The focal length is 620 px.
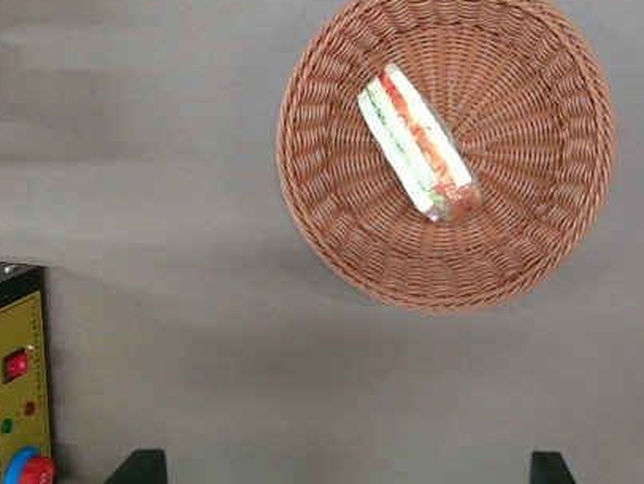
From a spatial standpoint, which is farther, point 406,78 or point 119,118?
point 119,118

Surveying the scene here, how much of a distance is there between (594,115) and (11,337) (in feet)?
1.873

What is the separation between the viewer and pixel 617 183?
56.3 centimetres

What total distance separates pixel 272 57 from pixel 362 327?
10.93 inches

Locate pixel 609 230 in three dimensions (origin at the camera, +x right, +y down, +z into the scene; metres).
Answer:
(0.282, -0.011, 0.573)

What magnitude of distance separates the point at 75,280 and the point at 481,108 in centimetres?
44.5

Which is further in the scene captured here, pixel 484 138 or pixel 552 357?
pixel 552 357

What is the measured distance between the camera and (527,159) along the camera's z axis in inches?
21.87

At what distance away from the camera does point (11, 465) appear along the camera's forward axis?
2.056 feet

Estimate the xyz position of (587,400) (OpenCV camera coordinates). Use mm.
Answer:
(279, 167, 611)

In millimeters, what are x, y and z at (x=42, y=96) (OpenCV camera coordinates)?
(-266, -140, 634)

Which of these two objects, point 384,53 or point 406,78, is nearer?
point 406,78

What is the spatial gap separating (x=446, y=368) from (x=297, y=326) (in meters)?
0.161

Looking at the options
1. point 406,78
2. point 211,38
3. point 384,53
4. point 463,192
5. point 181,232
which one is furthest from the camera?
point 181,232

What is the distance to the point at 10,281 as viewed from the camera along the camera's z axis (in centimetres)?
61.5

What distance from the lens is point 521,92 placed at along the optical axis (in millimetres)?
545

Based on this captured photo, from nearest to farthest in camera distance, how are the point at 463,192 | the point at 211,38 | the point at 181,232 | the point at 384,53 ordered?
the point at 463,192 < the point at 384,53 < the point at 211,38 < the point at 181,232

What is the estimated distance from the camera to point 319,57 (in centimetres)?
53.1

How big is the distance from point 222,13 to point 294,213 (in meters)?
0.199

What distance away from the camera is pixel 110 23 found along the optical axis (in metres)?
0.609

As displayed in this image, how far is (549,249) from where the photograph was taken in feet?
1.768

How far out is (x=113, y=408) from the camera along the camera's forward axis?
695 millimetres

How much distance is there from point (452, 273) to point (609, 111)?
20.1 centimetres
